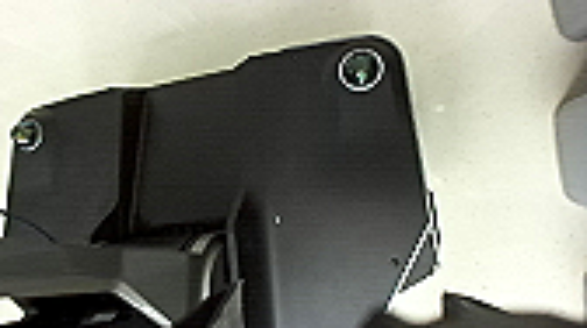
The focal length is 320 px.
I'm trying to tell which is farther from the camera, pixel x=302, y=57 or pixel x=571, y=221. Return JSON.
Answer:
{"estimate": "pixel x=571, y=221"}
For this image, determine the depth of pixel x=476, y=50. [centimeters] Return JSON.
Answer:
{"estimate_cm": 61.1}
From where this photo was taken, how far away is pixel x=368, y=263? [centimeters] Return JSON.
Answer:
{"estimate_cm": 36.3}
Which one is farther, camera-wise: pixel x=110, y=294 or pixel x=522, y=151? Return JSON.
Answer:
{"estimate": "pixel x=522, y=151"}
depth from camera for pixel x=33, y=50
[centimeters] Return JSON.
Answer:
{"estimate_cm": 88.3}
